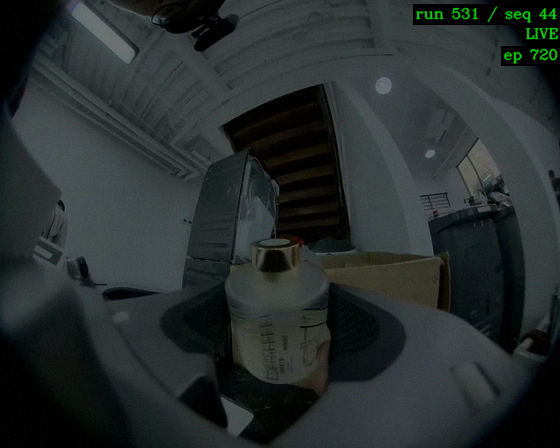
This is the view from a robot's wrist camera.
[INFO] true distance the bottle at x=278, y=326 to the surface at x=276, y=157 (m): 1.8
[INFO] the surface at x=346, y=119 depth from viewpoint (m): 0.9
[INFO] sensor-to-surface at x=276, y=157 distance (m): 1.7
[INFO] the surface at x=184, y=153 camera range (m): 1.6
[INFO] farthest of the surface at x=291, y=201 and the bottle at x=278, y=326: surface at x=291, y=201
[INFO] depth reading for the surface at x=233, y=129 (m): 1.5
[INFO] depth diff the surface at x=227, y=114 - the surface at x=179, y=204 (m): -0.9
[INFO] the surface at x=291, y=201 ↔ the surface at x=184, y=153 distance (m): 1.8
